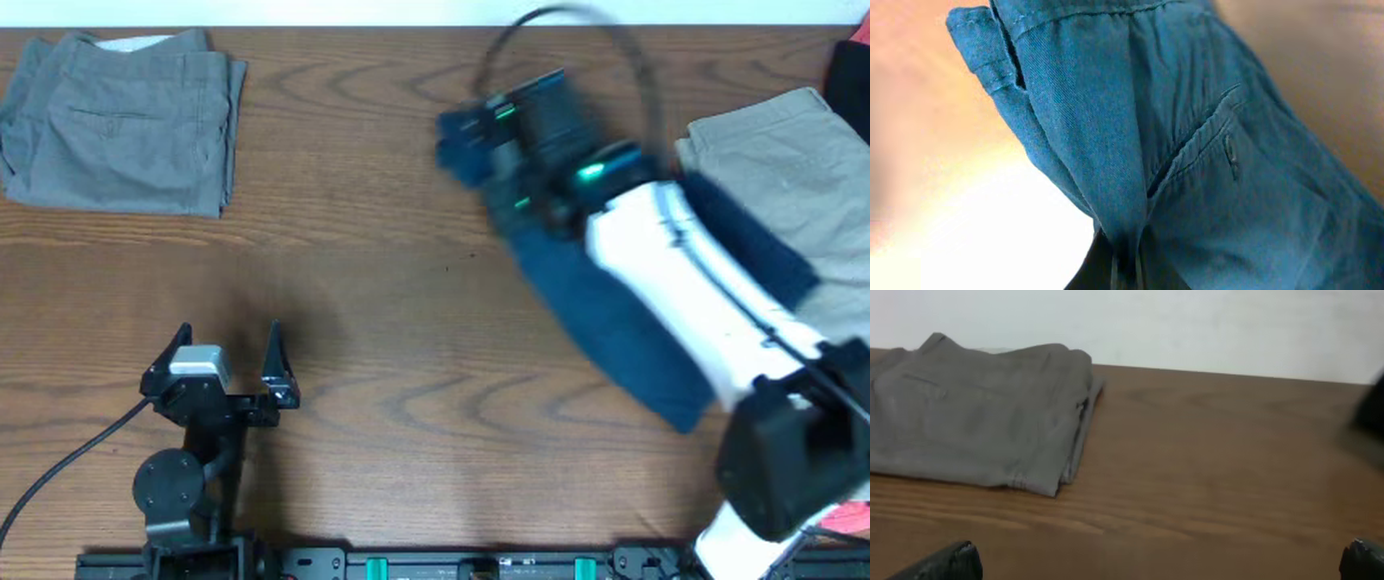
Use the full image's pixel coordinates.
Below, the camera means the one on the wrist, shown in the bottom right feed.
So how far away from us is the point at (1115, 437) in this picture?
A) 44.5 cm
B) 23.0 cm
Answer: A
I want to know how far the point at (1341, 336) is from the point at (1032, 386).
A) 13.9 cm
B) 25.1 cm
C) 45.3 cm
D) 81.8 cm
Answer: C
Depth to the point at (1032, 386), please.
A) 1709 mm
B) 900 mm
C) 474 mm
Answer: C
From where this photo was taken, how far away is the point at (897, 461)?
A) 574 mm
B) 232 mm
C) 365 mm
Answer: C
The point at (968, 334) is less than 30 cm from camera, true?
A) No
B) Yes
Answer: A
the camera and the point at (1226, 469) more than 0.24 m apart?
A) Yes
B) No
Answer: A
